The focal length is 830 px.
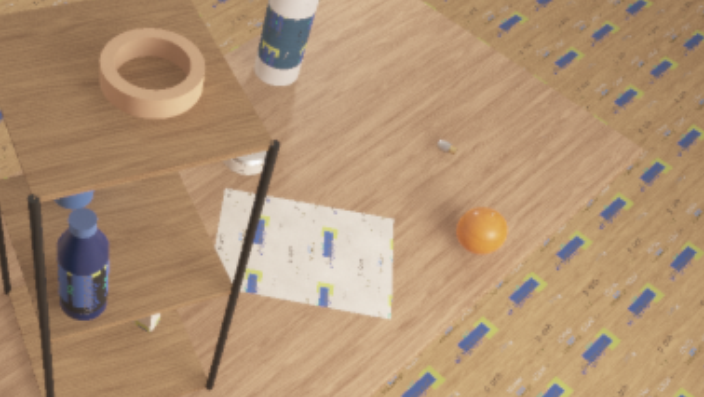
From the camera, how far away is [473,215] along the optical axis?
4.769 ft

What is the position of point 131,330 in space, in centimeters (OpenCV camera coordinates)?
(-32.9, 19.6, 120.6)

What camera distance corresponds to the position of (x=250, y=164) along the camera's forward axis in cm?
145.5

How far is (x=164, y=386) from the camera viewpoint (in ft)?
3.811

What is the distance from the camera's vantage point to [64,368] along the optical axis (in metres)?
1.136

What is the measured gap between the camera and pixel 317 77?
5.542 feet

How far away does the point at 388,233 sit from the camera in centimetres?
147.2

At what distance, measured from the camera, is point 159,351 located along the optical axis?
1.197m

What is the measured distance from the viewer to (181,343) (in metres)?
1.216

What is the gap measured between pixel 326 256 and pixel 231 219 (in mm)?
172

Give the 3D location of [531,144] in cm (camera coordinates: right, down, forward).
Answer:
(32.6, -9.6, 170.5)

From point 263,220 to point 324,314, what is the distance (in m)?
0.203

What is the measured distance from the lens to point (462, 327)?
93.60 inches

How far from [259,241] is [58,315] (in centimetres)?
51.7

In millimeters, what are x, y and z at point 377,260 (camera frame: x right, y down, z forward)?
(40, 103, 1428)
